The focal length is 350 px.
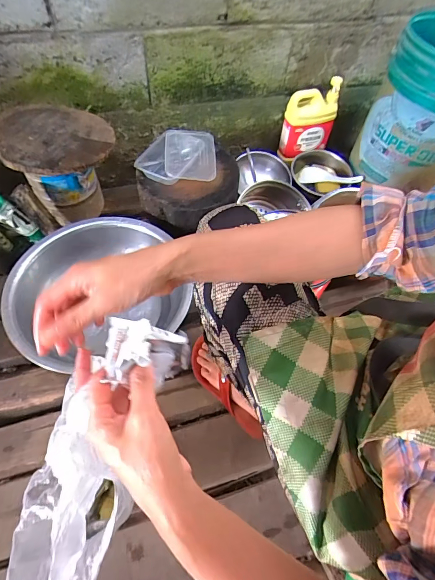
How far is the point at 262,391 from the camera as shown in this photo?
1.258ft

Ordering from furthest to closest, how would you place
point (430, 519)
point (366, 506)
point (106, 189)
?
point (106, 189) → point (366, 506) → point (430, 519)

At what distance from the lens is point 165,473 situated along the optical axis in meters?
0.250

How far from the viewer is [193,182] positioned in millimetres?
819

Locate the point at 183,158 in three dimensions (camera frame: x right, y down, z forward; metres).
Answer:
(-0.082, -0.317, 0.847)

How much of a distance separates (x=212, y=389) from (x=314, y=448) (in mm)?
382

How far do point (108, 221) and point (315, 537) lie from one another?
2.392 feet

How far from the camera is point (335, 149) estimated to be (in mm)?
1120

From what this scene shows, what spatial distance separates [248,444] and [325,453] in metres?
0.351

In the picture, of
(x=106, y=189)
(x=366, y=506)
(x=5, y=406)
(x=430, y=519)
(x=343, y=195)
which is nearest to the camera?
(x=430, y=519)

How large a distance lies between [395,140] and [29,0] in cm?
89.4

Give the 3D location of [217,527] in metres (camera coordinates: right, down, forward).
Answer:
(0.000, 0.178, 0.264)

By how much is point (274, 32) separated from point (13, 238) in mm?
871

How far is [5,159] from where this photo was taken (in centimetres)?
72.0

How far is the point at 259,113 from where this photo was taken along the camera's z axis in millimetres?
1067

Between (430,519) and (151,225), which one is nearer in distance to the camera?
(430,519)

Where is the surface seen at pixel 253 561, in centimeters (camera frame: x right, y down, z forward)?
(2.7, 20.6, 26.7)

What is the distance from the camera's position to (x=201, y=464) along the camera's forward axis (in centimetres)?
67.3

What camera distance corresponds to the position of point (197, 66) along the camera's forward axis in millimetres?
931

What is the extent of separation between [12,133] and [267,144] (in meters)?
0.702

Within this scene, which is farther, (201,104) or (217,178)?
(201,104)

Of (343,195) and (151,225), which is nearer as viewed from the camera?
(151,225)

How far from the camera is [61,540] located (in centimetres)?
42.4
